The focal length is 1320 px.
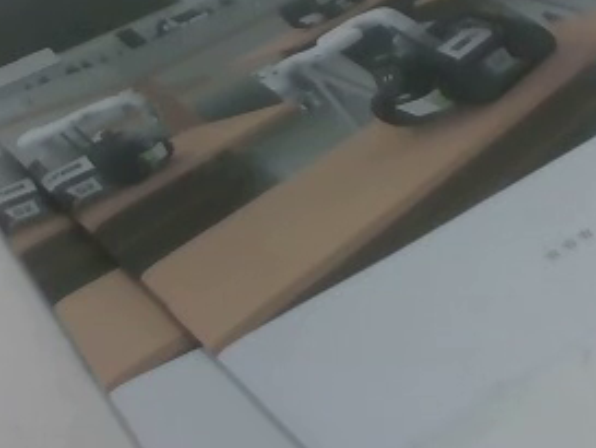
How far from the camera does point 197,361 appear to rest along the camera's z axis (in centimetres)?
30.8

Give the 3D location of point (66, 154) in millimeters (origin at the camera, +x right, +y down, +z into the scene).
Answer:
(-66, -20, 374)

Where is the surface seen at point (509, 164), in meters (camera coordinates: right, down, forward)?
(0.056, -0.016, 0.352)

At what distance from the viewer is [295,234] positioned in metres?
0.339

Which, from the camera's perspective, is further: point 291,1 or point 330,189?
point 291,1

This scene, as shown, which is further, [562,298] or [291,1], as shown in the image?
[291,1]

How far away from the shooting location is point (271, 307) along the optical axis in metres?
0.319

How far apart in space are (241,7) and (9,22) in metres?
0.076

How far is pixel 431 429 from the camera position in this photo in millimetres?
288

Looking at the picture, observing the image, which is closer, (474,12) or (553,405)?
(553,405)

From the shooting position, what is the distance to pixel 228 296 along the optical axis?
1.060ft

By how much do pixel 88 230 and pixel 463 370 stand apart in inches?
4.27

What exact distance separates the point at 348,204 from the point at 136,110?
0.078 m

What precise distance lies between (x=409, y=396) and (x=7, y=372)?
0.095m

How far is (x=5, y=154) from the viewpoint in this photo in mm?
376

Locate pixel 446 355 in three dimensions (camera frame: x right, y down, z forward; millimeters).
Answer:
(34, 30, 303)

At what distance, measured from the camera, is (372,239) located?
335mm

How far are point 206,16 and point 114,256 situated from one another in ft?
0.377

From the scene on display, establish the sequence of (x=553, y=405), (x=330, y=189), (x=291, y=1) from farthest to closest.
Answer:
1. (x=291, y=1)
2. (x=330, y=189)
3. (x=553, y=405)

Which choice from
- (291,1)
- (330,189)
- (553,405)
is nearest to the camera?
(553,405)

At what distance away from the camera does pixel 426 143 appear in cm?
36.2

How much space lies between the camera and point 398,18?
41.1 centimetres

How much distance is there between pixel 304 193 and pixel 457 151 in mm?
44
